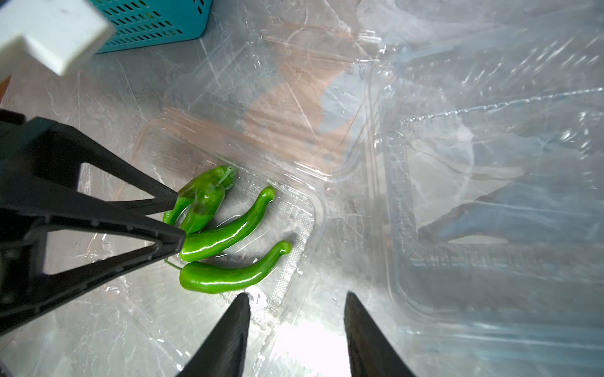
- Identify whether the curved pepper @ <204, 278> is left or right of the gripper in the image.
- Left.
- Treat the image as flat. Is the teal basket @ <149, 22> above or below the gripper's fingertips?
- Above.
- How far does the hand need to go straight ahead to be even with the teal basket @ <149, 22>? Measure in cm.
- 21.9 cm.
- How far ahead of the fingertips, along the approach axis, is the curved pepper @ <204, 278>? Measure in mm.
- 65 mm.
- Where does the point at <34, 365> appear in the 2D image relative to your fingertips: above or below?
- Below.
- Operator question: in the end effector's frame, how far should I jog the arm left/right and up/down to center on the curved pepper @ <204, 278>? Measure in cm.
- 7.9 cm to the left / 6.0 cm down.
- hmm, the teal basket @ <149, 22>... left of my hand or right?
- Left.
